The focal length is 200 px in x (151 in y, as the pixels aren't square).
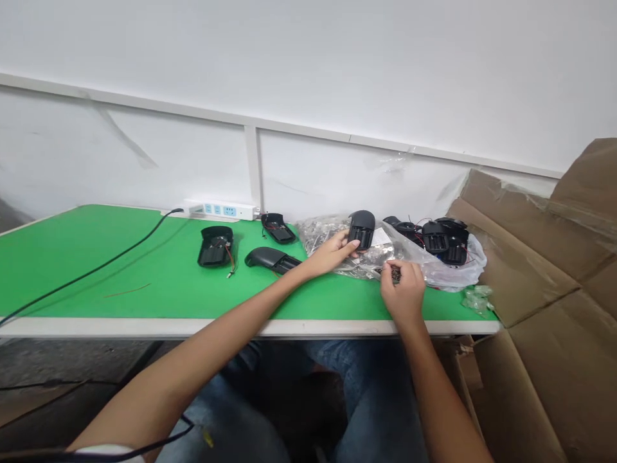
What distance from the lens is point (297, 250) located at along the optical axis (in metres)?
0.550

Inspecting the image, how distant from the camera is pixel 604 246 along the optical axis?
18.2cm

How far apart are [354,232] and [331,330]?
0.248m

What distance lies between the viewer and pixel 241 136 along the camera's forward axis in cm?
50.9

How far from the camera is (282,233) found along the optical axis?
0.563 metres

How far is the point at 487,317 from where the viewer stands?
13.88 inches

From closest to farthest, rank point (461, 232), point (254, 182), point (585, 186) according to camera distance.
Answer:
point (585, 186)
point (461, 232)
point (254, 182)

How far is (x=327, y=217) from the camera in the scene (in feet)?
1.772

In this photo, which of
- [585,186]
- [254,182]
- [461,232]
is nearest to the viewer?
[585,186]

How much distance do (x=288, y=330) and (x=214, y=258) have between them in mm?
238

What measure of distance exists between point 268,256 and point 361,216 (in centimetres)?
23.4

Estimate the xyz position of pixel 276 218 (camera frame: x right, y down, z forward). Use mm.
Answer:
(-85, -51, 615)

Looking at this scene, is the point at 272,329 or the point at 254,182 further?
the point at 254,182

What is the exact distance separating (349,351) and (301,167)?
25.76 inches

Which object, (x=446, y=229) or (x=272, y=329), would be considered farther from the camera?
(x=446, y=229)

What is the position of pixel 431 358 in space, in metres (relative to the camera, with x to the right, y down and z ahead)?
(0.188, 0.263, 0.279)

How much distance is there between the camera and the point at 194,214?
2.191 feet

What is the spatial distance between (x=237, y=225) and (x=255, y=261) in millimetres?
225

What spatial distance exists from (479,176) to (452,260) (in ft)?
0.991

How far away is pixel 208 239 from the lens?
53.8cm

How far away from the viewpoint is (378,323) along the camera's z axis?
0.350m

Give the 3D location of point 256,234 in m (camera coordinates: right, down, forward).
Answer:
(-0.133, 0.010, 0.589)

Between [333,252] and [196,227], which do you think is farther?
[196,227]
